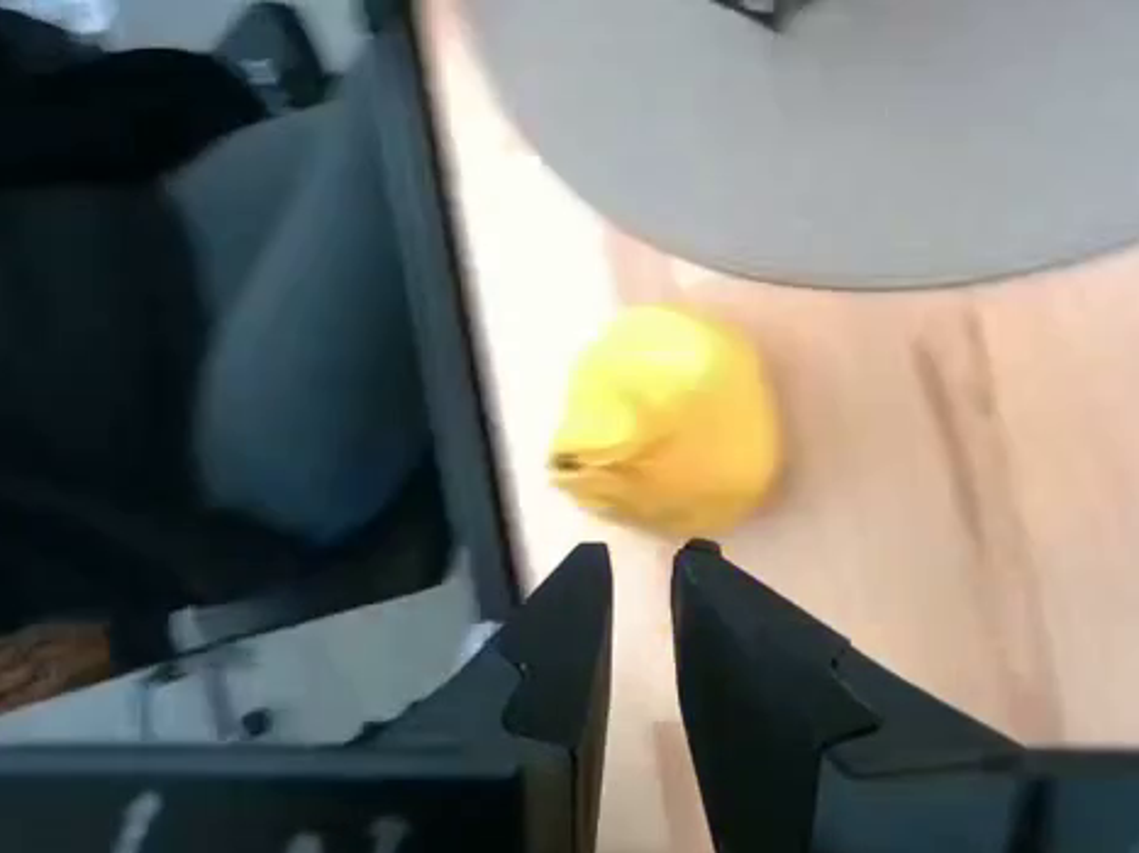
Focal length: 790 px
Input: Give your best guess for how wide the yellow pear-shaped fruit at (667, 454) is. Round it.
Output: 0.07 m.
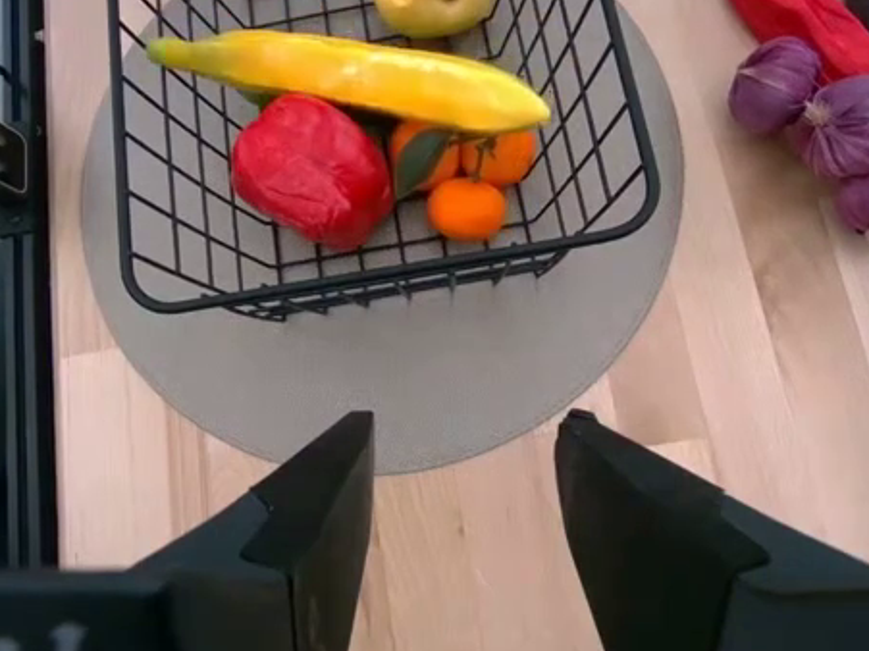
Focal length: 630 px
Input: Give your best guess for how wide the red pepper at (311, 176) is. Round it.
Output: 0.08 m.
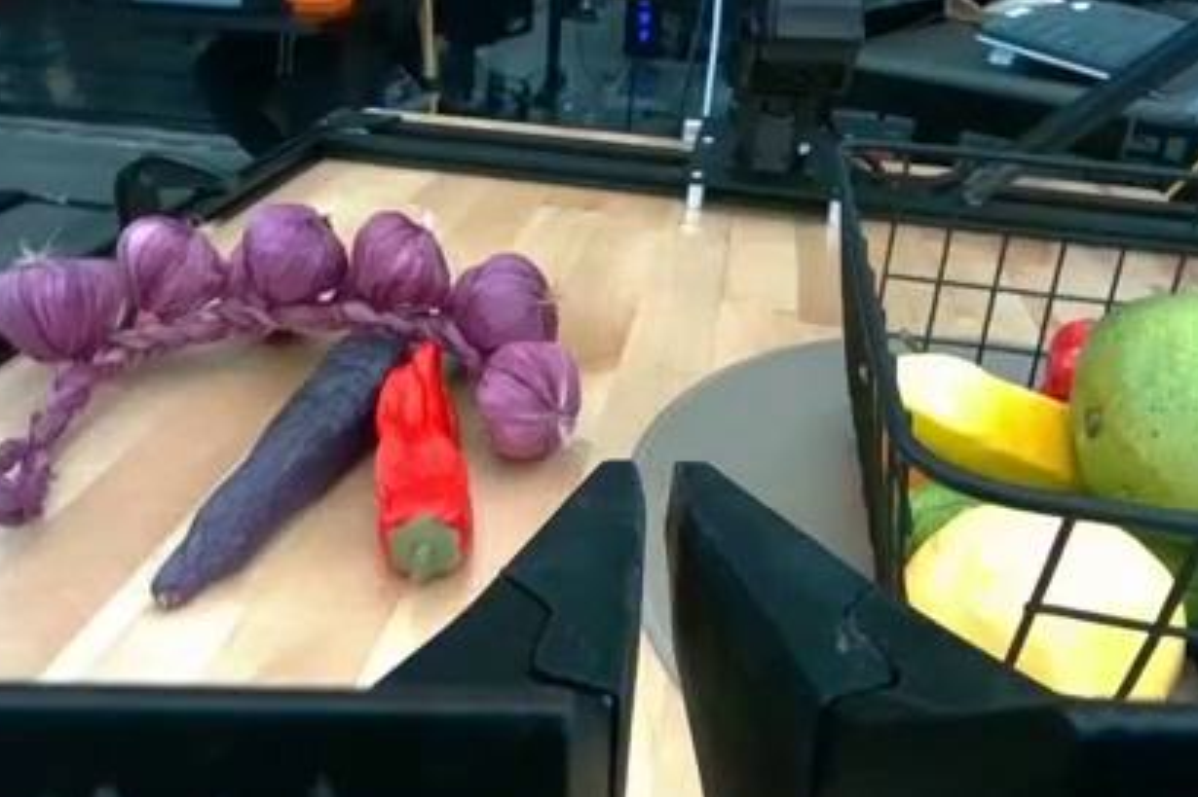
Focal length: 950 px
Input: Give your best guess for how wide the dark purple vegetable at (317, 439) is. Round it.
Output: 0.03 m.
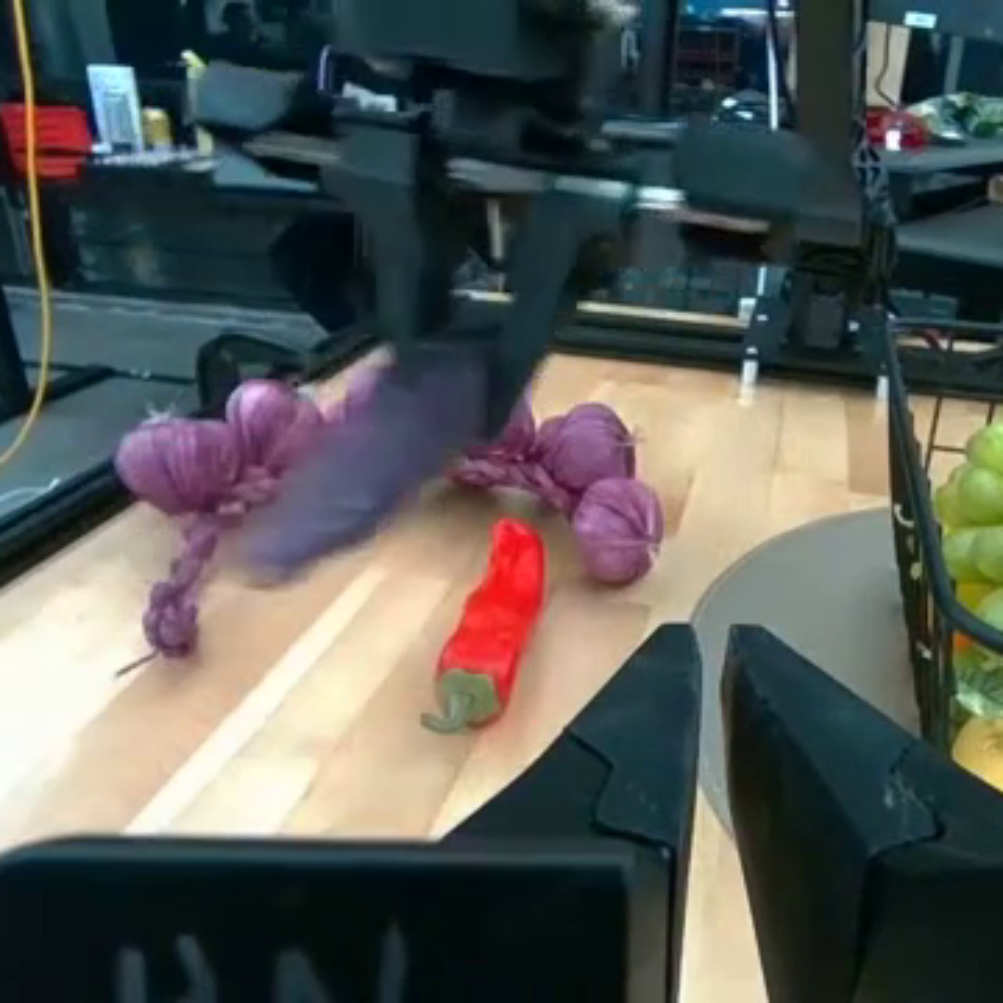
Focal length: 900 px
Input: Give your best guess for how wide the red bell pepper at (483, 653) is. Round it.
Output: 0.03 m.
